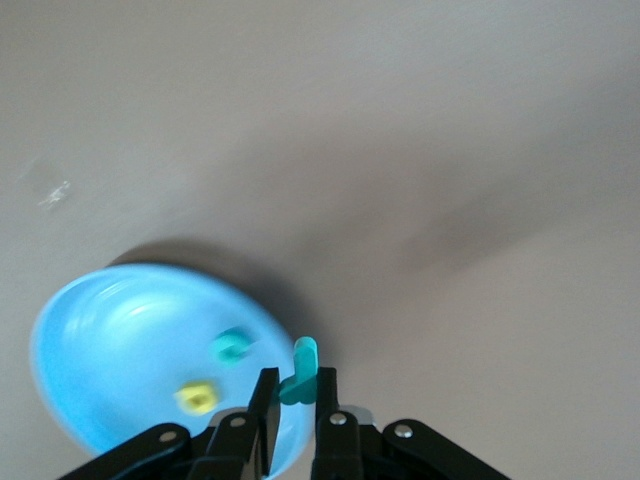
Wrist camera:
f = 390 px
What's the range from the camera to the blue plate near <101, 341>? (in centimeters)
The camera sees the blue plate near <101, 341> at a depth of 27.8 centimeters.
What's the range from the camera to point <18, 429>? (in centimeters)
The camera sees point <18, 429> at a depth of 34.0 centimeters.
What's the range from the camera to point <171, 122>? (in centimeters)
The camera sees point <171, 122> at a depth of 21.9 centimeters.
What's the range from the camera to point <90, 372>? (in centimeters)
The camera sees point <90, 372> at a depth of 28.7 centimeters.
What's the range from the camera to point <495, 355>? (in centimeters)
The camera sees point <495, 355> at a depth of 24.7 centimeters.
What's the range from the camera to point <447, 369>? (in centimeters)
The camera sees point <447, 369> at a depth of 25.6 centimeters.
